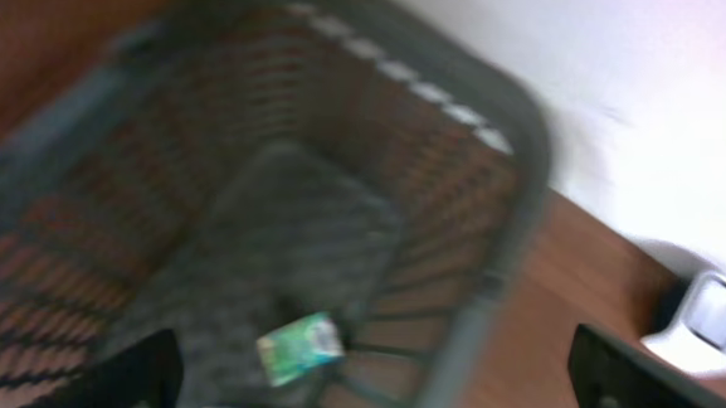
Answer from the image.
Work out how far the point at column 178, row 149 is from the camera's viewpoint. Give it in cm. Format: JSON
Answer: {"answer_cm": 38.9}
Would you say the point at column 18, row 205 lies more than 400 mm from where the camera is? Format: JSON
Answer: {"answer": false}
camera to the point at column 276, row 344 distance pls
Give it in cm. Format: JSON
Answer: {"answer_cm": 43.7}
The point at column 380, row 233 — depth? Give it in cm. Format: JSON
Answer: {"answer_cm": 52.6}
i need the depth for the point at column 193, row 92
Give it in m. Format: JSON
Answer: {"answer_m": 0.369}
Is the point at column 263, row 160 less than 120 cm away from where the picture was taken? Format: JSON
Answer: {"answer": true}
